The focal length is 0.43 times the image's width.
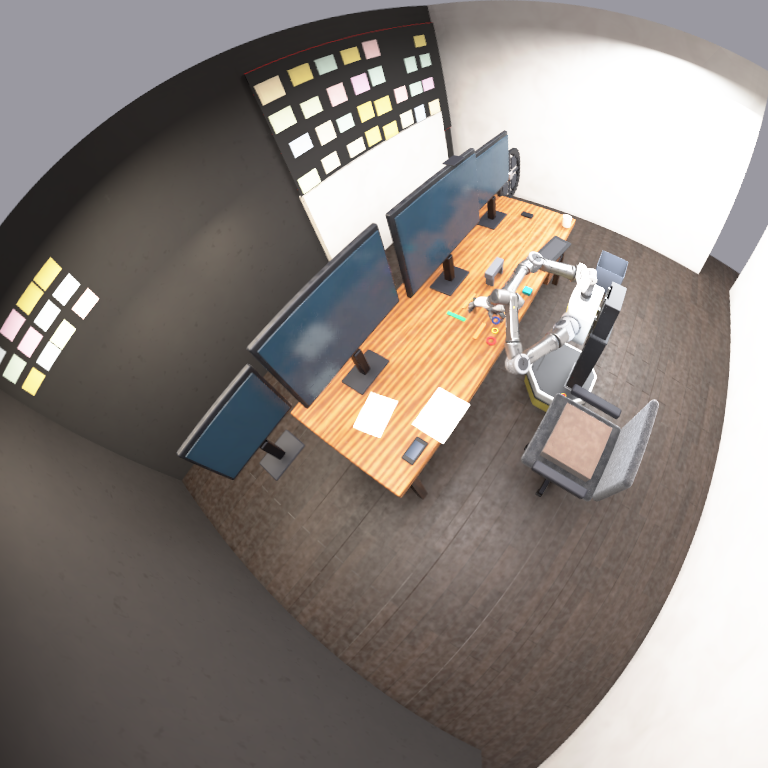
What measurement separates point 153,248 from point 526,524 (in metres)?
3.249

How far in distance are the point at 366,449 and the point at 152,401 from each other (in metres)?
1.894

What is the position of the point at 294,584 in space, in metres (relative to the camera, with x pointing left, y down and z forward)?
(0.699, 1.566, 2.196)

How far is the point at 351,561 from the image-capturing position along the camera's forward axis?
221.2 cm

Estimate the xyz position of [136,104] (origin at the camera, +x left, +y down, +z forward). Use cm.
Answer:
(151.4, -171.0, 108.4)

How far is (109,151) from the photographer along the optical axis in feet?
3.755

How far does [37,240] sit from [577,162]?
16.241 ft

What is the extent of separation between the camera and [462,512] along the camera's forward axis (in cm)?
221.7

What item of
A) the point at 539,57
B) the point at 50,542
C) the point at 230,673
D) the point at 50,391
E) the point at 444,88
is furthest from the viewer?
the point at 444,88

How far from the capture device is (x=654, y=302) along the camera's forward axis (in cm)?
259.6

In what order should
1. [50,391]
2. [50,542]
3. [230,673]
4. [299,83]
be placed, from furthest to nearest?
[299,83] > [50,391] > [230,673] > [50,542]

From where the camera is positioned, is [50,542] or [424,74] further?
[424,74]

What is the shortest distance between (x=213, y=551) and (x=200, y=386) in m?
1.422

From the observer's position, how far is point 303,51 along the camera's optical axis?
5.226ft

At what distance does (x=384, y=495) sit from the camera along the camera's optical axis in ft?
7.900

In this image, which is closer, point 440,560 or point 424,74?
point 440,560

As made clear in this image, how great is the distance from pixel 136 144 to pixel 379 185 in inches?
94.45

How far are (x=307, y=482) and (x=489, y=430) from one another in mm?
1519

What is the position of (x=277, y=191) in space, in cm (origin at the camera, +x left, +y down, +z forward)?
(87.5, -158.2, 230.8)

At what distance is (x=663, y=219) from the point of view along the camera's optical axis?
8.236 feet

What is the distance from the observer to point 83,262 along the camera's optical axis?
54.28 inches

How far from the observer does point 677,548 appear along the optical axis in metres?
1.596
